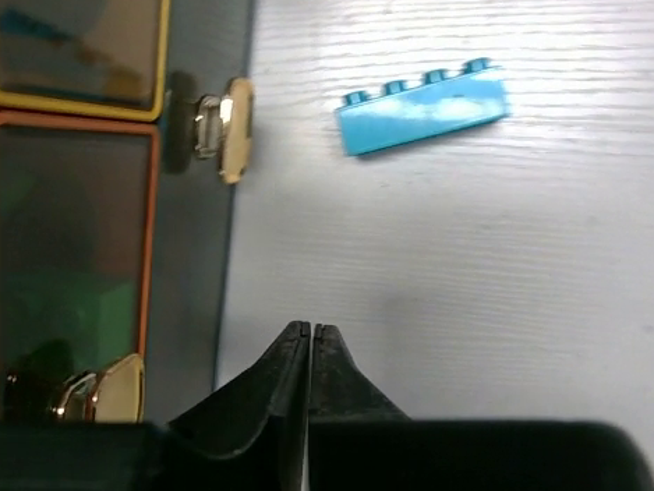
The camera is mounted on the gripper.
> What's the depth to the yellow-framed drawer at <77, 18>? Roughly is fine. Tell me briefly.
Looking through the camera, the yellow-framed drawer at <77, 18> is about 12 cm away.
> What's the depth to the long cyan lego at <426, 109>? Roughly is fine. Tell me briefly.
Looking through the camera, the long cyan lego at <426, 109> is about 21 cm away.
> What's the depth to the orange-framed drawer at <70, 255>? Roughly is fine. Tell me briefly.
Looking through the camera, the orange-framed drawer at <70, 255> is about 14 cm away.
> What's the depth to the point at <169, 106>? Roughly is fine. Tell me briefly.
Looking through the camera, the point at <169, 106> is about 18 cm away.
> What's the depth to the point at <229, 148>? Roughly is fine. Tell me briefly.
Looking through the camera, the point at <229, 148> is about 20 cm away.
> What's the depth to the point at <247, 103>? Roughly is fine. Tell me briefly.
Looking through the camera, the point at <247, 103> is about 21 cm away.
